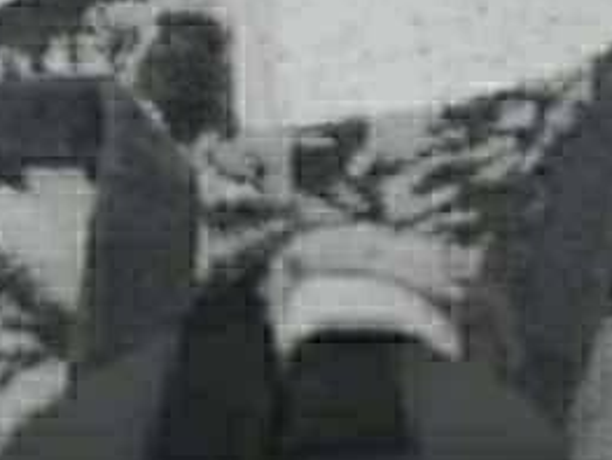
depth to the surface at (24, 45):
36.9 cm
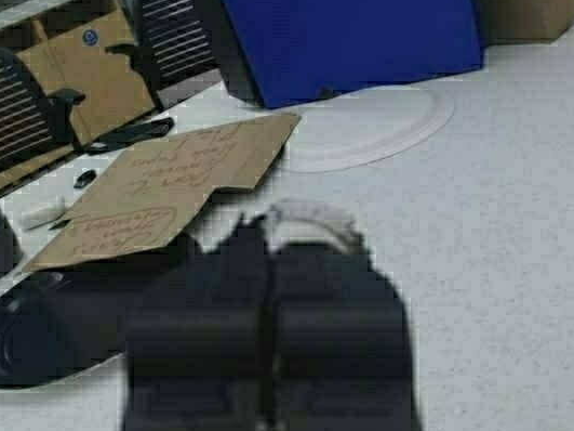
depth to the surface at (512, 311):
41.9 cm
